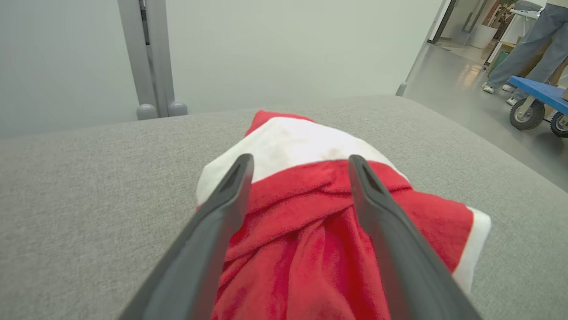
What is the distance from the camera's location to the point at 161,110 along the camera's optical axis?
22.54 inches

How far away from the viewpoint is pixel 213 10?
49.1cm

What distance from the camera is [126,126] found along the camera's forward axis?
0.293m

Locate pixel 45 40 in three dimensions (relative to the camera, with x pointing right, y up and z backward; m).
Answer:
(-0.408, 0.204, -0.387)

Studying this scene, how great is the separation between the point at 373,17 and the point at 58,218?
86.7cm

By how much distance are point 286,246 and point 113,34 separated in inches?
20.88

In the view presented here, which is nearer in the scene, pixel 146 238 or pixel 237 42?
pixel 146 238

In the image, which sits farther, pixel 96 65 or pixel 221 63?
pixel 221 63

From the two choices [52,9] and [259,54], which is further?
[259,54]

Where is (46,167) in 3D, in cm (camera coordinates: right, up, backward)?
(-21.4, -0.7, -21.2)

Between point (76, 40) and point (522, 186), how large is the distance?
765mm

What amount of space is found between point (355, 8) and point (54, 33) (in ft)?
2.316

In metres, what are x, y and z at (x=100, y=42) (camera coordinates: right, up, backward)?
(-0.342, 0.218, -0.429)

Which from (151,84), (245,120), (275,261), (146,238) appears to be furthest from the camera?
(151,84)

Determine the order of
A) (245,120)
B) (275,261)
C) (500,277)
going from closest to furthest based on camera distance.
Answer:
(275,261) → (500,277) → (245,120)

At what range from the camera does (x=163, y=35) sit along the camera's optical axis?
0.477 meters

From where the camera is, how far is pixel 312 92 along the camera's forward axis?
2.569 ft

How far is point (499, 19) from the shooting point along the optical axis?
3420 millimetres

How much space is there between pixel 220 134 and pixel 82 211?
15.0cm

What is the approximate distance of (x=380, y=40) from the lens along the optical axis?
794 mm

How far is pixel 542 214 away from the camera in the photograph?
0.901 feet

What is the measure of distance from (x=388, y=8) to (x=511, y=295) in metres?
0.828

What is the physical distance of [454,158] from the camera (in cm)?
33.7
